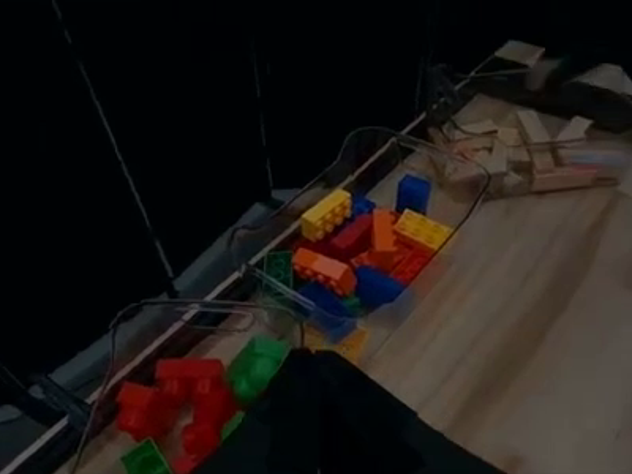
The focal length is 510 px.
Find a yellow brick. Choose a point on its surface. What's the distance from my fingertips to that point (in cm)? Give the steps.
Where the fingertips would meet: at (318, 379), depth ≈ 11.0 cm
Yellow brick: at (427, 234), depth ≈ 56.7 cm
Ahead = object depth - fingertip depth = 56.7 - 11.0 = 45.7 cm
Right of the fingertips ≈ 16.4 cm
Down from the fingertips ≈ -8.1 cm
Distance = √(ahead² + right² + down²) = √(45.7² + 16.4² + (-8.1)²) = 49.2 cm
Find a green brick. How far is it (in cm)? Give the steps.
Position in the image: (255, 365)
Edges: (234, 392), (276, 339)
Span in pixels = √((276 - 234)² + (392 - 339)²) = 68 px
Actual span ≈ 6.2 cm
Depth = focal length · actual span / span in pixels = 510 · 6.2 / 68 = 46.5 cm
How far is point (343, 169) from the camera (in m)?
0.621
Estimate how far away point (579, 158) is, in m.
0.671
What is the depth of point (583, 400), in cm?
47.6
